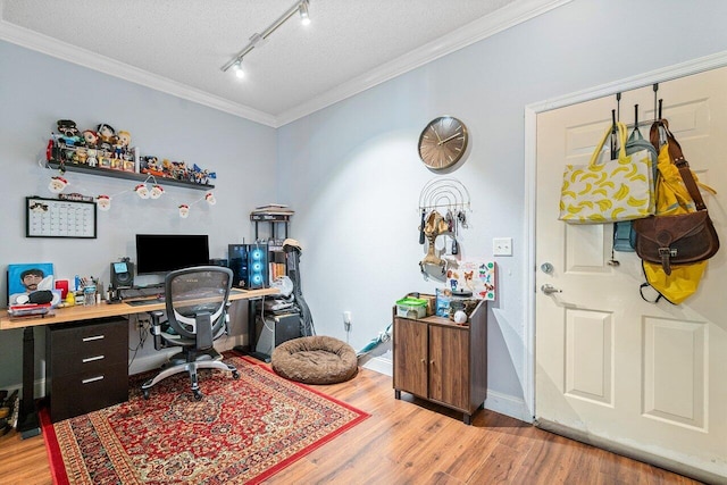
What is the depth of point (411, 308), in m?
2.41
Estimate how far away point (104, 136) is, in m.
2.75
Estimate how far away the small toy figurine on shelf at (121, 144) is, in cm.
283.0
